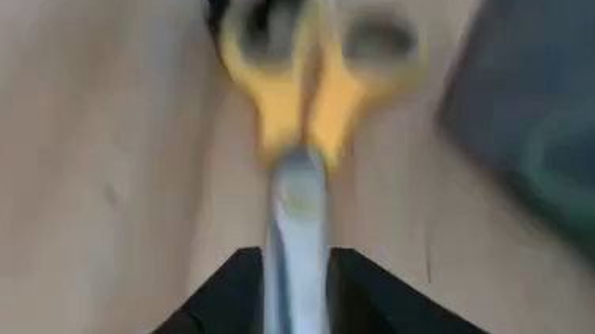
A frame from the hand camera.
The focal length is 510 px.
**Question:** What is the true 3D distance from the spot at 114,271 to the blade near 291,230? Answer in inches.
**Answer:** 2 inches

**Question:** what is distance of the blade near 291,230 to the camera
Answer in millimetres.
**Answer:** 158 millimetres

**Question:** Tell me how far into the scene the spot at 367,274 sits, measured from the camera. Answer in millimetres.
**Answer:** 90 millimetres

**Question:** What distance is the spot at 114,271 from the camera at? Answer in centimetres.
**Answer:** 14 centimetres

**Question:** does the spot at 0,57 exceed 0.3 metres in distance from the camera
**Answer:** No

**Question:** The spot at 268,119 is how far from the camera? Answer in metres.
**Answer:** 0.18 metres

